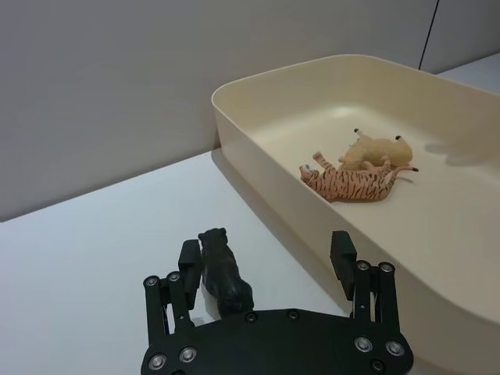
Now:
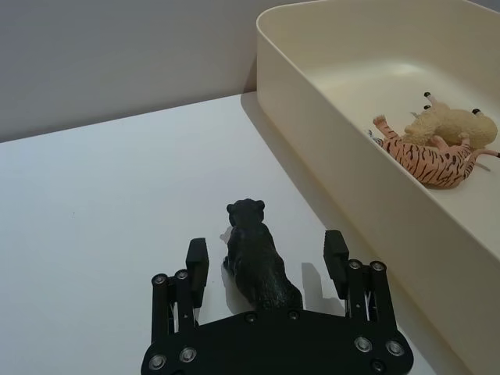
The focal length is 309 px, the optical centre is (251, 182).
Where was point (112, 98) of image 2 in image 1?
[106, 170]
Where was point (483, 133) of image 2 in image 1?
[401, 154]
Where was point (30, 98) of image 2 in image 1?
[42, 179]
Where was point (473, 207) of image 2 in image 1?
[399, 212]
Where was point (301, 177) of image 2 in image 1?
[261, 210]
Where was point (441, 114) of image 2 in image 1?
[365, 144]
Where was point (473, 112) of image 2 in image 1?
[396, 138]
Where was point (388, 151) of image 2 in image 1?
[323, 179]
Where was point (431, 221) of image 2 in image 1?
[336, 222]
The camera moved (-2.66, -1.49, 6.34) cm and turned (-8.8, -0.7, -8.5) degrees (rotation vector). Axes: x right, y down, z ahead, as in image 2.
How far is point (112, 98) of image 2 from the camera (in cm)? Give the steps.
Match in image 1: (106, 170)
Lens distortion: small
With the camera's turn undone = (106, 170) rotated by (8.8, 0.7, 8.5) degrees = (114, 101)
Parallax in y = 101 - 98 = 3 px, too small to triangulate
Estimated depth ~ 26.9 cm
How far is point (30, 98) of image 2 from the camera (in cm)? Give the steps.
Match in image 1: (42, 179)
Lens distortion: small
With the camera's turn undone = (42, 179) rotated by (8.8, 0.7, 8.5) degrees = (49, 100)
Parallax in x = 49 - 30 = 19 px
Pixels from centre = 49 - 251 = -202 px
Depth = (focal length * move right - pixels from centre * move ahead) / parallax = (309 * (-2.66) - (-202) * 6.34) / 19 = (-821.94 - (-1280.68)) / 19 = 458.74 / 19 = 24.1 cm
